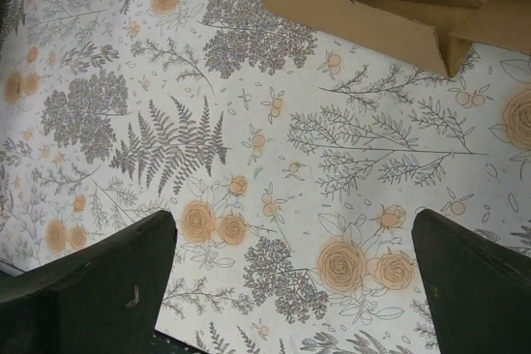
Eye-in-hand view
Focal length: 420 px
Q: how much left or right till im lined up with the floral cloth seen at (164, 100)
Give it in cm. Reply in plain English.
A: The side-to-side move that centers the gripper on the floral cloth seen at (164, 100) is 13.3 centimeters to the left.
Q: Approach-axis distance from fingertips to the floral cloth seen at (164, 100), please. Give it in cm. Reply in plain English.
A: The approach depth from the fingertips to the floral cloth seen at (164, 100) is about 24.3 centimeters.
